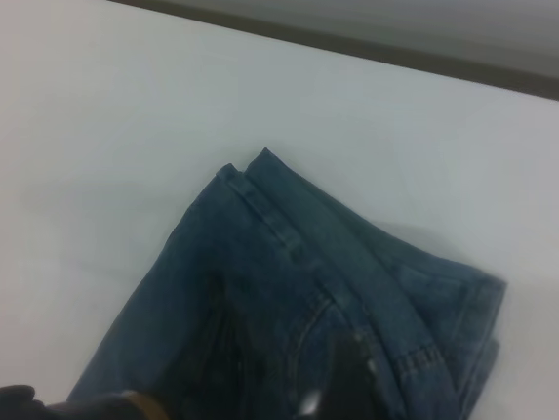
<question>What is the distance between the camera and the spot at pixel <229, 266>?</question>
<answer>roughly 462mm</answer>
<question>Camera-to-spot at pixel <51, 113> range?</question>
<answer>roughly 533mm</answer>
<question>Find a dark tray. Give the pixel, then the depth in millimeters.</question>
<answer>I can't see the dark tray here.</answer>
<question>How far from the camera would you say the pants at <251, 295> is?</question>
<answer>roughly 452mm</answer>
